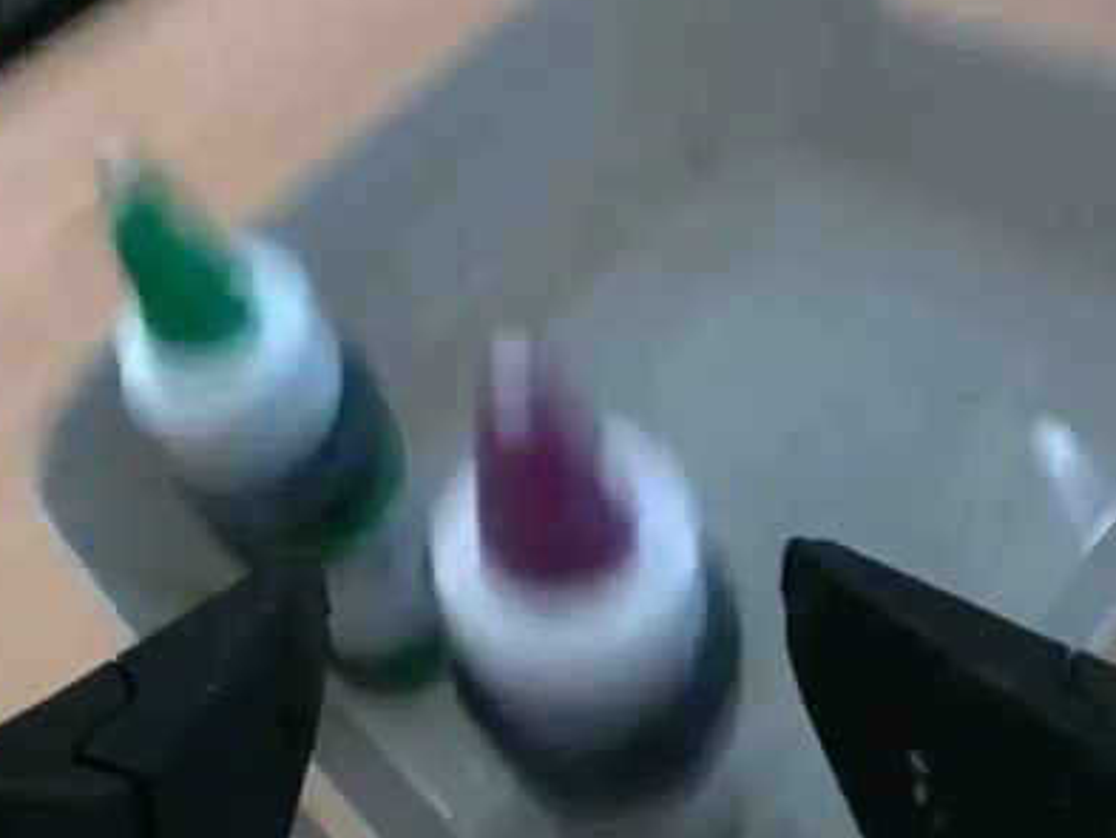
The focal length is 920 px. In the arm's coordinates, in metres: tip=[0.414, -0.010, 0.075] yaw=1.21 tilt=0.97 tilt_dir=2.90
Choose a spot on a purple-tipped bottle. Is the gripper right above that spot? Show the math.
Purple-tipped bottle: pixel (586, 583)
Where the gripper would land: (549, 569)
Gap right in the picture ≈ 0.005 m
Gap up in the picture ≈ -0.010 m
Picture right, in the arm's axes = (cos(yaw), sin(yaw)) = (cos(1.21), sin(1.21)) = (0.353, 0.936)
Picture up, in the arm's axes = (-sin(yaw), cos(yaw)) = (-0.936, 0.353)
Move = gap right × picture right + gap up × picture up = 0.005 × (0.353, 0.936) + (-0.010) × (-0.936, 0.353) = (0.011, 0.001) m
Goal = tip + move = (0.414, -0.010) + (0.011, 0.001) = (0.425, -0.009) m
Distance to move = √(0.011² + 0.001²) = 0.011 m
Lined up (within 0.02 m)? 0.011 < 0.02, so yes
